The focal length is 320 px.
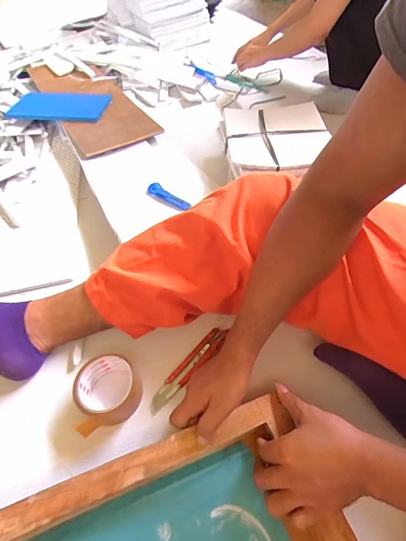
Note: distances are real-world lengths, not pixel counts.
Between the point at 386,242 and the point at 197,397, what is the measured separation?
1.019 ft

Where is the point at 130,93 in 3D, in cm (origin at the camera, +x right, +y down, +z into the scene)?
(-24.9, -60.5, 110.1)

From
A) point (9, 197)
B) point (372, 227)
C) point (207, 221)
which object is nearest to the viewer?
point (372, 227)

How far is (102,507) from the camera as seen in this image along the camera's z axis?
40.9 centimetres

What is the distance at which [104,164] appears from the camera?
0.828 metres

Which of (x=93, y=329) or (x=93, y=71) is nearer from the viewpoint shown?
(x=93, y=329)

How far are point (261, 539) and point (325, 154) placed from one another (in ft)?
1.489

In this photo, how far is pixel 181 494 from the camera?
1.364 ft

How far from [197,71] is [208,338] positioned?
3.144ft

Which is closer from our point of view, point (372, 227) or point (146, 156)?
point (372, 227)

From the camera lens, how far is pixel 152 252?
0.502 m

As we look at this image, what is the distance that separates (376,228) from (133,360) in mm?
414

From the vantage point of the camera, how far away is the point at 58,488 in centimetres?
39.2

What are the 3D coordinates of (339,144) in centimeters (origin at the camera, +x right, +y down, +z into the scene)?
(14.2, -13.1, 33.5)

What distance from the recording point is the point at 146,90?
1126mm

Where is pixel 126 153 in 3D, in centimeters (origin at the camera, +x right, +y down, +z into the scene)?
(-20.0, -30.7, 84.0)

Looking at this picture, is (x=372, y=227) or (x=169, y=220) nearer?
(x=372, y=227)

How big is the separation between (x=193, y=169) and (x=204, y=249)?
0.533m

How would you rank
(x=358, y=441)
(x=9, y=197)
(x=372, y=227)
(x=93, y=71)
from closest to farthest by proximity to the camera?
(x=358, y=441) → (x=372, y=227) → (x=9, y=197) → (x=93, y=71)

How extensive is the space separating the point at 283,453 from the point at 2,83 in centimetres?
143.6

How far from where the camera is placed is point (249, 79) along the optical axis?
1074 mm

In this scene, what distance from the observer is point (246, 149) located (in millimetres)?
785

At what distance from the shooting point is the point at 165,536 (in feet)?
1.277
